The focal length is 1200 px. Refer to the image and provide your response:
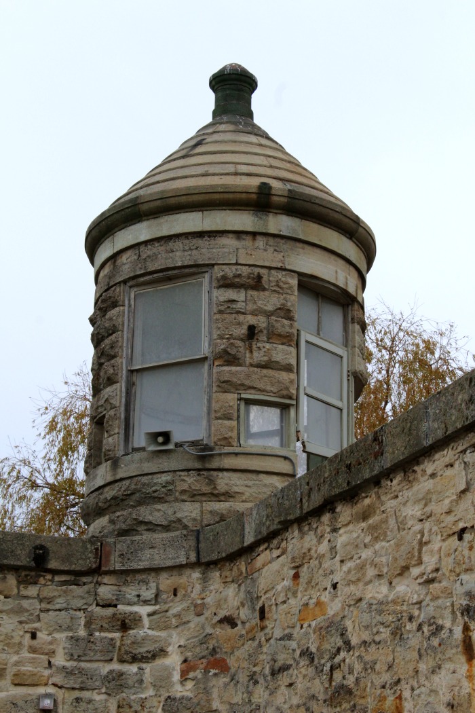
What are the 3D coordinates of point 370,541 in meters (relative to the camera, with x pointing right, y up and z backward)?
(0.66, -0.91, -5.96)

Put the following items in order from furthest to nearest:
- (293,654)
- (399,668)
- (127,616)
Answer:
1. (127,616)
2. (293,654)
3. (399,668)

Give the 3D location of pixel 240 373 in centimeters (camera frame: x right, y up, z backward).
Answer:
(2, -12, -844)

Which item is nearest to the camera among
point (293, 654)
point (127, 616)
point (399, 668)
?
point (399, 668)

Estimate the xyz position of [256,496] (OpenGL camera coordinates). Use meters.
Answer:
(0.13, -0.95, -8.16)

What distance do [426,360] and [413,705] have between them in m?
11.8

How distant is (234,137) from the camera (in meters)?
9.62

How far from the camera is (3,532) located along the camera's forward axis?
7762 millimetres

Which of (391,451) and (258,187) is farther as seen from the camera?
(258,187)

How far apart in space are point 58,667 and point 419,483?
10.1 ft

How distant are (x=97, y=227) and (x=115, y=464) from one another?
1.95 meters

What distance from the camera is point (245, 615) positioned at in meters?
7.26

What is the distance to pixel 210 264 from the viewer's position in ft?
28.5

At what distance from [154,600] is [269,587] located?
44.6 inches

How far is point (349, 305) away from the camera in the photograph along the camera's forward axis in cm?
927

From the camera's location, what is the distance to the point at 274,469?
8.29 m

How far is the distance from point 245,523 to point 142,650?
1122 mm

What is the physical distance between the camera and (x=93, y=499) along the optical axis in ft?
28.4

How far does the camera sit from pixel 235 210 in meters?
8.80

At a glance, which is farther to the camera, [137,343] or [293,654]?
[137,343]

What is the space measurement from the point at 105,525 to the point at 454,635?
383cm

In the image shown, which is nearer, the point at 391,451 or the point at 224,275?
the point at 391,451

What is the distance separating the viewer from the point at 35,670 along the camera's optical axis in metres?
7.50
